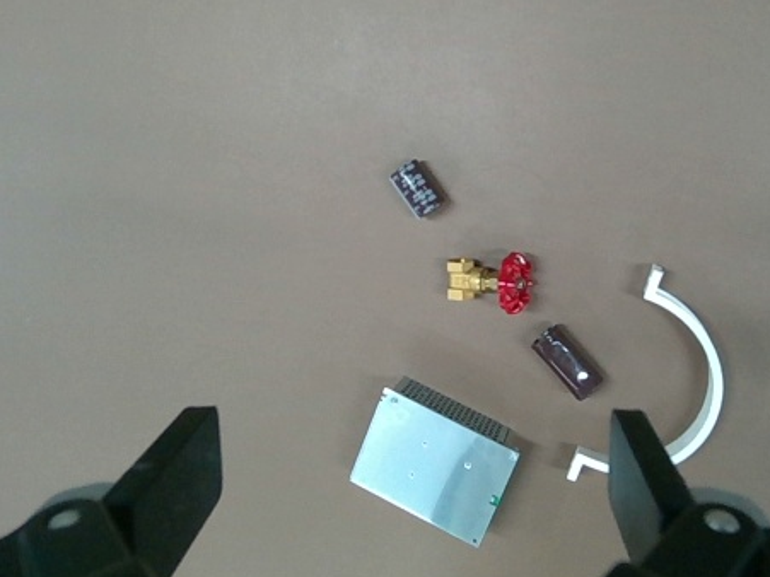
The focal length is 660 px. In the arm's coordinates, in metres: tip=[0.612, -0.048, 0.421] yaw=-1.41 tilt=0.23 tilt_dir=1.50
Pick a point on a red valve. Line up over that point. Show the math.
Red valve: pixel (516, 268)
Spot straight below the gripper: (554, 247)
Error right in the picture ~ -0.029 m
Error up in the picture ~ -0.015 m
Picture right, in the arm's axes = (cos(yaw), sin(yaw)) = (cos(-1.41), sin(-1.41)) = (0.160, -0.987)
Picture up, in the arm's axes = (-sin(yaw), cos(yaw)) = (0.987, 0.160)
Move = error right * picture right + error up * picture up = -0.029 * (0.160, -0.987) + (-0.015) * (0.987, 0.160) = (-0.019, 0.026) m
Goal = tip + move = (0.612, -0.048) + (-0.019, 0.026) = (0.593, -0.022) m
Distance to move = sqrt((-0.019)**2 + 0.026**2) = 0.032 m
Already lined up (within 0.02 m)? 0.032 >= 0.02, so no
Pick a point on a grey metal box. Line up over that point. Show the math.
Grey metal box: pixel (437, 460)
Spot straight below the gripper: (554, 247)
Error right in the picture ~ -0.100 m
Error up in the picture ~ -0.184 m
Picture right, in the arm's axes = (cos(yaw), sin(yaw)) = (cos(-1.41), sin(-1.41)) = (0.160, -0.987)
Picture up, in the arm's axes = (-sin(yaw), cos(yaw)) = (0.987, 0.160)
Move = error right * picture right + error up * picture up = -0.100 * (0.160, -0.987) + (-0.184) * (0.987, 0.160) = (-0.198, 0.069) m
Goal = tip + move = (0.612, -0.048) + (-0.198, 0.069) = (0.414, 0.021) m
Distance to move = sqrt((-0.198)**2 + 0.069**2) = 0.210 m
Already lined up (within 0.02 m)? 0.210 >= 0.02, so no
